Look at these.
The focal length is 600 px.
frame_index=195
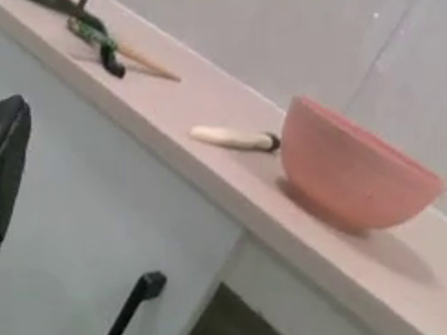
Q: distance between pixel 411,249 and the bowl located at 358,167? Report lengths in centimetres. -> 17 centimeters
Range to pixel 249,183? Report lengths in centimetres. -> 46 centimeters
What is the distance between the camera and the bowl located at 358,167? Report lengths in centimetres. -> 45 centimeters
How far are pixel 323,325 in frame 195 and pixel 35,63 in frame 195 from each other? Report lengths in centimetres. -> 35 centimeters
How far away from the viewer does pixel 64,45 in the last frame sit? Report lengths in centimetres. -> 58 centimeters
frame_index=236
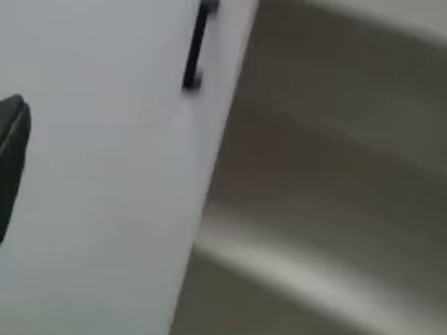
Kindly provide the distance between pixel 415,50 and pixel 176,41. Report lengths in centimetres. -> 49 centimeters
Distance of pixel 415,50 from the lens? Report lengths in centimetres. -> 93 centimeters
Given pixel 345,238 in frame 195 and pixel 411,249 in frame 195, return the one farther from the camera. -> Pixel 411,249 in frame 195
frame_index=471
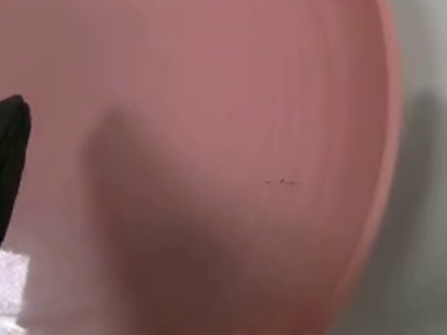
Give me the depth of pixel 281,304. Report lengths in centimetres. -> 13 centimeters
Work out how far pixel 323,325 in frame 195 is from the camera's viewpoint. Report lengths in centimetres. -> 40 centimeters
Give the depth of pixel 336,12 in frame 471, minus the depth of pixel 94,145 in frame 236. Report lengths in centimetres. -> -56 centimeters
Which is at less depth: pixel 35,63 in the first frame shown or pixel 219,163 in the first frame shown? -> Pixel 219,163 in the first frame shown
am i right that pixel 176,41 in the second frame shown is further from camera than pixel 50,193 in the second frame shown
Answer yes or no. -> No
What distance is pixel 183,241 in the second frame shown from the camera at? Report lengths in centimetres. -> 67 centimeters
